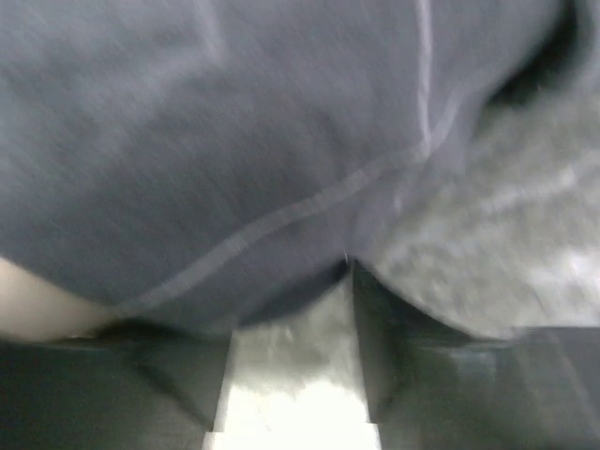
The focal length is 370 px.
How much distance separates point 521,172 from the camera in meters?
0.181

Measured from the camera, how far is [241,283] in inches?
3.86

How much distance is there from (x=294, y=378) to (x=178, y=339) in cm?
14.7

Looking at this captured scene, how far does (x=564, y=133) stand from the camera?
17.7cm

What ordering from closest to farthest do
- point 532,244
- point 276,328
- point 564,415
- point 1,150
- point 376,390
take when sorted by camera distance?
point 564,415 < point 1,150 < point 376,390 < point 532,244 < point 276,328

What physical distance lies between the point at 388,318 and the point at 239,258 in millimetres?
39

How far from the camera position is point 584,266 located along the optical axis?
150 mm

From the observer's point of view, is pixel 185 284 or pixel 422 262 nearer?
pixel 185 284

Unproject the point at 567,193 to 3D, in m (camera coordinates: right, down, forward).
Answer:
(0.118, -0.013, 0.165)

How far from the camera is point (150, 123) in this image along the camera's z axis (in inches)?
2.74

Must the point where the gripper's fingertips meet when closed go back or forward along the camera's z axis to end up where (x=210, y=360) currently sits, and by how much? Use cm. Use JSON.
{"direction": "back", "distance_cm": 5.0}

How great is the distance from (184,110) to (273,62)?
2.1 cm

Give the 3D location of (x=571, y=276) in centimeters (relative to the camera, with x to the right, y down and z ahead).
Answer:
(10.9, 2.2, 15.1)

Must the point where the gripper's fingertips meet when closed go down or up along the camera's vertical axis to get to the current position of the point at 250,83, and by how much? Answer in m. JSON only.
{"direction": "up", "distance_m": 0.047}

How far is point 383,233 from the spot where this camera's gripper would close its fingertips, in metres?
0.078

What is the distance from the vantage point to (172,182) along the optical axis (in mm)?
75

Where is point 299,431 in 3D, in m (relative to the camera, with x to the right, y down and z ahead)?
(-0.004, 0.110, 0.193)

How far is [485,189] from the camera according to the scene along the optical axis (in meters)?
0.188

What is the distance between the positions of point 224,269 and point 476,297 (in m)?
0.127

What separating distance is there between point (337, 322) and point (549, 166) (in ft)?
0.437

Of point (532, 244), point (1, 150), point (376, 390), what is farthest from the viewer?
point (532, 244)

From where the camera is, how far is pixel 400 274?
19.4 centimetres

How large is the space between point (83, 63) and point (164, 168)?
2.2 centimetres

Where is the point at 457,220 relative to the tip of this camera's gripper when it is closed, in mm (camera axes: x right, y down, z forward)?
(83, -20, 40)

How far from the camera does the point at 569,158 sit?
0.171 meters

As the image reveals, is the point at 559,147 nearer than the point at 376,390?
No

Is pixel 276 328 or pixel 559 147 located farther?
pixel 276 328
